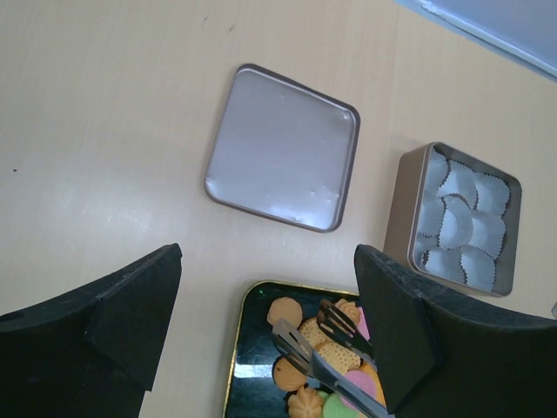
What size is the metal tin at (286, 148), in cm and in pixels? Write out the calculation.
Physical size ≈ 18.6 cm
Endpoints: (219, 129), (351, 167)
Apparent size = √((351 − 219)² + (167 − 129)²) = 137 px
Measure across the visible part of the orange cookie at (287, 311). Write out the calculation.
Physical size ≈ 3.9 cm
Endpoints: (269, 310), (301, 312)
Apparent size = √((301 − 269)² + (312 − 310)²) = 32 px
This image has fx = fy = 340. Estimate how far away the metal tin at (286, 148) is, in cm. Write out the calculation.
Depth = focal length × physical size / apparent size = 340 × 18.6 / 137 = 46.2 cm
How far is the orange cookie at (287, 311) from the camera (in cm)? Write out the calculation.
Depth = focal length × physical size / apparent size = 340 × 3.9 / 32 = 41.4 cm
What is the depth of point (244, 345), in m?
0.397
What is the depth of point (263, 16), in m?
0.461
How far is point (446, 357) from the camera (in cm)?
7.1
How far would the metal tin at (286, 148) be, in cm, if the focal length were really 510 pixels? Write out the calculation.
Depth = focal length × physical size / apparent size = 510 × 18.6 / 137 = 69.2 cm
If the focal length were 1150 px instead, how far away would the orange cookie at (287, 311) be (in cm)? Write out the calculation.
Depth = focal length × physical size / apparent size = 1150 × 3.9 / 32 = 140.2 cm
